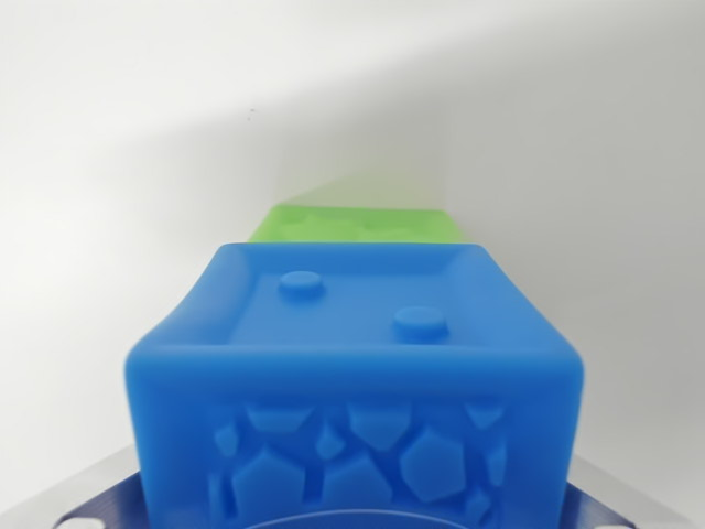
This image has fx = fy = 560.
### Looking at this photo, what's the depth of the surface at [603, 303] in m?
0.181 meters

### Next, the distance between the surface at [294, 228] and the surface at [561, 240]. Answer in m.
0.084 meters

### For this image, determine the depth of the surface at [294, 228]. Answer in m.
0.152 meters

### Depth of the surface at [188, 95] from the viewer in m?
0.163 meters

### What depth does the camera see the surface at [561, 240] at in m?
0.175 meters

### how far away is the surface at [568, 118] from the camera in this shot
Answer in m.
0.165 meters

